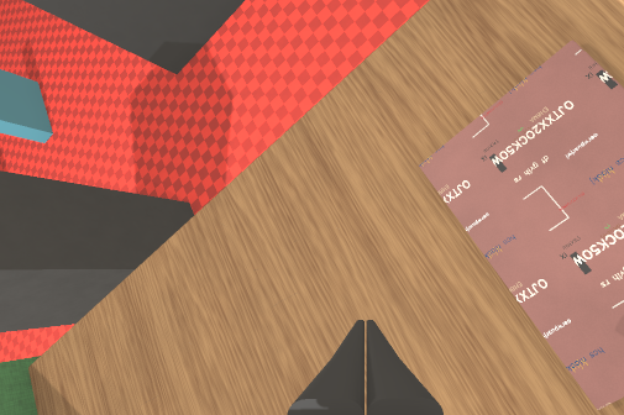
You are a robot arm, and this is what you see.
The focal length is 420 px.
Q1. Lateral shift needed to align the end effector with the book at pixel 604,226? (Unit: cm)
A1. 13.3 centimetres right

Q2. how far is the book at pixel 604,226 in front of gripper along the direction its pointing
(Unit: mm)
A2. 75 millimetres

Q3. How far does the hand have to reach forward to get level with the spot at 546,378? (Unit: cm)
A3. 6.2 centimetres

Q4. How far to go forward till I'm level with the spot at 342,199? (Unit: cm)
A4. 16.8 centimetres

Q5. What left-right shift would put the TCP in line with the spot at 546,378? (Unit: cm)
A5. 10.7 centimetres right

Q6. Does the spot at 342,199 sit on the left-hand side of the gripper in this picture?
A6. Yes

